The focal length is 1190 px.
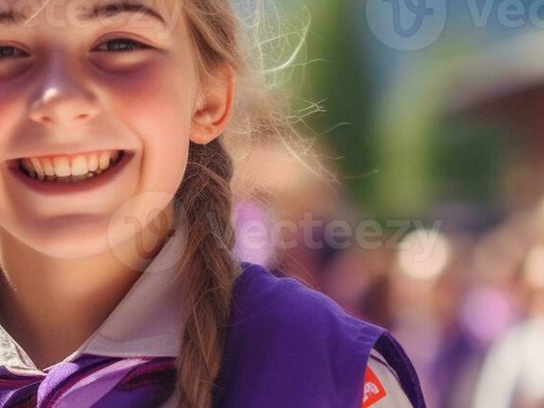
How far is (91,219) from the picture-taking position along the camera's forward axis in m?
1.55

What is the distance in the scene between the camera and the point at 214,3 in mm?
1760

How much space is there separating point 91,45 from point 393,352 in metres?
0.57

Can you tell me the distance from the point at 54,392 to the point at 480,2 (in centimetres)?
332

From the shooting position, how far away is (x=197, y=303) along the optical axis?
1.58m

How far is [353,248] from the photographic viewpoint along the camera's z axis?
6915 millimetres

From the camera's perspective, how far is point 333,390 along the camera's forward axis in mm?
1497

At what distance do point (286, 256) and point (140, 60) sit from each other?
39.4 inches

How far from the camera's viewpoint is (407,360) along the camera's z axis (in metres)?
1.64

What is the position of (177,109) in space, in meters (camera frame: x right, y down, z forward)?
(-0.13, -0.13, 1.62)

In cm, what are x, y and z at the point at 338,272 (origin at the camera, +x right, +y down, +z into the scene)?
(33, 35, 616)

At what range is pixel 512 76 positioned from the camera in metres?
30.3

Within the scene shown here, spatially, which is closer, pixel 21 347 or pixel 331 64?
pixel 21 347

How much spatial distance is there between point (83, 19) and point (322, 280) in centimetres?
427

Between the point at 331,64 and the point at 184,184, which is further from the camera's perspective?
the point at 331,64

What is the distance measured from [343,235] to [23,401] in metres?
5.03

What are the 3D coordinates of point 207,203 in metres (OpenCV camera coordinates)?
(-0.10, 0.00, 1.77)

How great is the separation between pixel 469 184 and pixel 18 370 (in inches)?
3148

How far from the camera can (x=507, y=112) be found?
30375mm

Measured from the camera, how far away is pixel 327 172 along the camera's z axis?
2.09m
